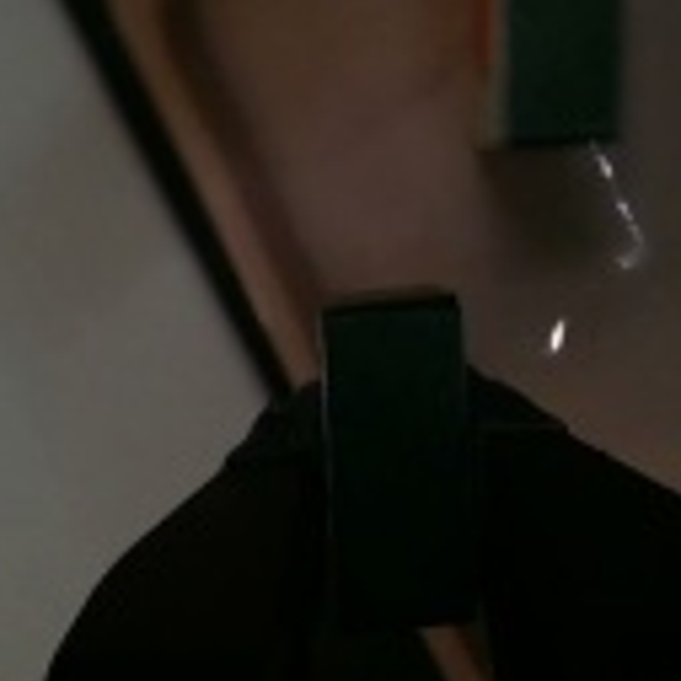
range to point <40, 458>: 18.7 centimetres
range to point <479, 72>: 17.8 centimetres
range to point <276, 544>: 9.2 centimetres
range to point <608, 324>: 18.5 centimetres
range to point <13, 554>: 19.0 centimetres
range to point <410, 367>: 11.7 centimetres
